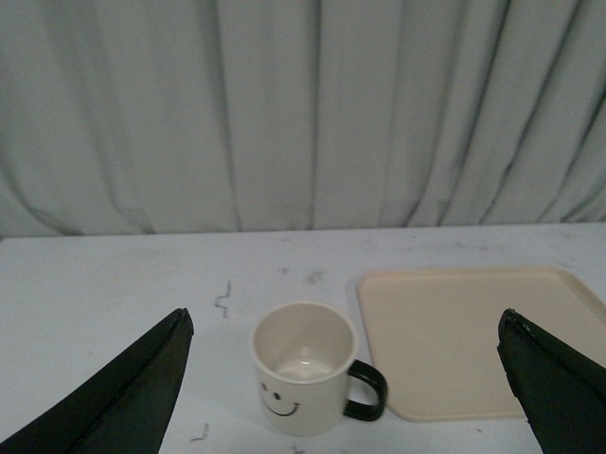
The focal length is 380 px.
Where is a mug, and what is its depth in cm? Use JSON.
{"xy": [304, 340], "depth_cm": 39.4}
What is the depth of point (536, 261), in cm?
55.7
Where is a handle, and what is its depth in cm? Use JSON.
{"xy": [363, 411], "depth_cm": 33.7}
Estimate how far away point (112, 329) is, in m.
0.453
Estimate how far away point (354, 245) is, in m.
0.599
